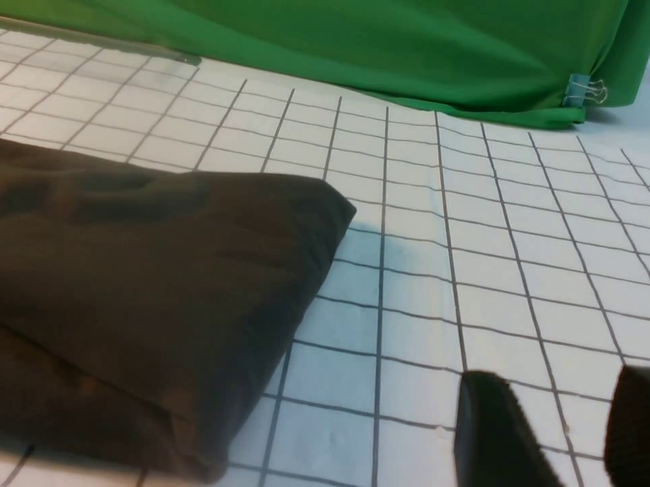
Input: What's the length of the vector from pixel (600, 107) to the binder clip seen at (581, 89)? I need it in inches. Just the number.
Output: 1.9
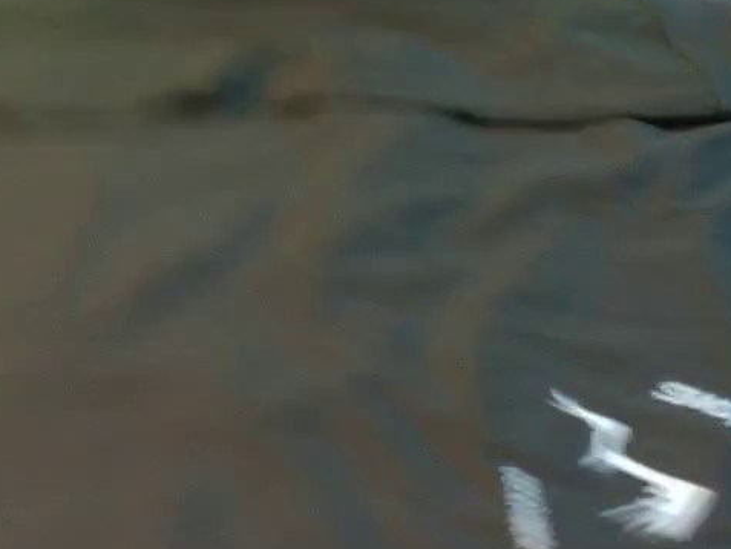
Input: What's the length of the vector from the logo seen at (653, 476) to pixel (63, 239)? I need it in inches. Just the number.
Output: 9.0
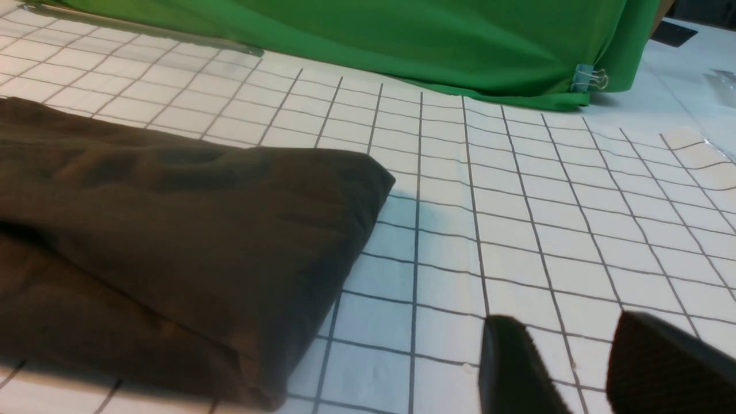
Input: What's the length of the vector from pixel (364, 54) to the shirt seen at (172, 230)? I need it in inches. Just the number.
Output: 17.2
